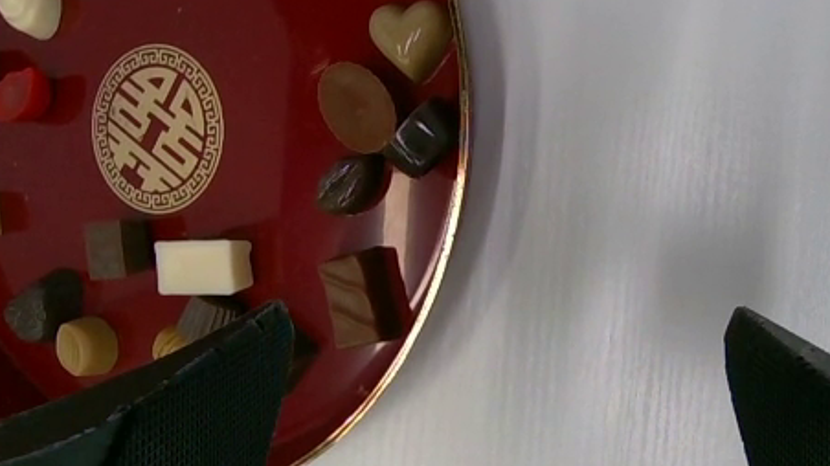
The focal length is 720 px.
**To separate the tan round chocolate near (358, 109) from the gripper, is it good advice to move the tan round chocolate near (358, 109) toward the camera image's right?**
no

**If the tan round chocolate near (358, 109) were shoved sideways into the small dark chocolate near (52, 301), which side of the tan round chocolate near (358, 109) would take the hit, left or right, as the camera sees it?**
left

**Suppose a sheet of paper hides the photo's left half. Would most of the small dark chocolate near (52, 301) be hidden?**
yes

